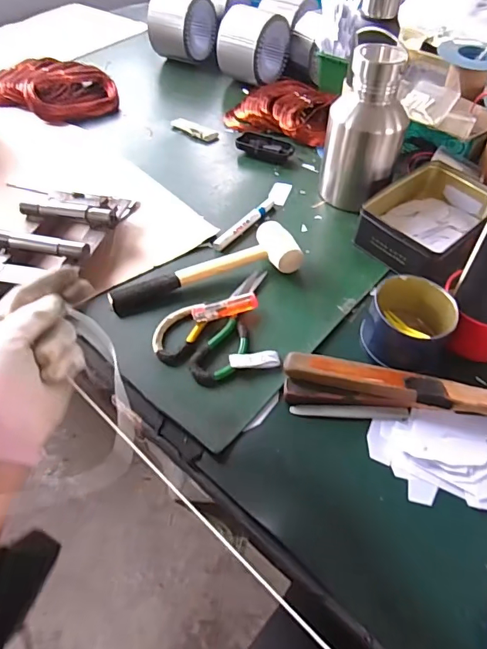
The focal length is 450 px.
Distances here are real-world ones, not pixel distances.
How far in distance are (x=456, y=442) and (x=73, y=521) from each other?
981 mm

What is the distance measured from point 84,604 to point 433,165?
45.36 inches

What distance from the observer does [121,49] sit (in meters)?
1.233

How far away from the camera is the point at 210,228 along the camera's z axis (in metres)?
0.701

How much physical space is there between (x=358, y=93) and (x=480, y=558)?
0.598 meters

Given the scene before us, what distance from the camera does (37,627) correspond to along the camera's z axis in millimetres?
1028

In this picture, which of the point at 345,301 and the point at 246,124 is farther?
the point at 246,124

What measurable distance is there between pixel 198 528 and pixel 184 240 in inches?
31.18

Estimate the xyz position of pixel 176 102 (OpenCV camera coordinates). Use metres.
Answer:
(-0.156, -0.530, 1.032)

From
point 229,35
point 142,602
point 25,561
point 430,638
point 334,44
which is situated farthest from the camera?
point 142,602

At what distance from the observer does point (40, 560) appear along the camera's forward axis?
36.3 cm

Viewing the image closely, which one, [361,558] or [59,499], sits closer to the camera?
[361,558]

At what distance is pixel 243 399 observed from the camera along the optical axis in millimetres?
518

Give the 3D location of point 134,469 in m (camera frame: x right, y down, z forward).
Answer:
(-0.276, 0.366, 1.254)

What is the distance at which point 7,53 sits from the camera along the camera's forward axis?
1.154 m

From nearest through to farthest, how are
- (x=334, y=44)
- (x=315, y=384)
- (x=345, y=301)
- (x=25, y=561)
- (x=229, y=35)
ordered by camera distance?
(x=25, y=561)
(x=315, y=384)
(x=345, y=301)
(x=334, y=44)
(x=229, y=35)

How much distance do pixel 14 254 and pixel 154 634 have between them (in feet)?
2.842

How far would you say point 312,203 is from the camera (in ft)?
2.487

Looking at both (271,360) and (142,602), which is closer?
(271,360)

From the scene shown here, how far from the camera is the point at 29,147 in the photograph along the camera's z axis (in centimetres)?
87.0

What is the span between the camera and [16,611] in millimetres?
355

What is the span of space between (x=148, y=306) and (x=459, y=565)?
0.441 meters

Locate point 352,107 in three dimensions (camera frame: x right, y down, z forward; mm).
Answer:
(167, -333, 641)
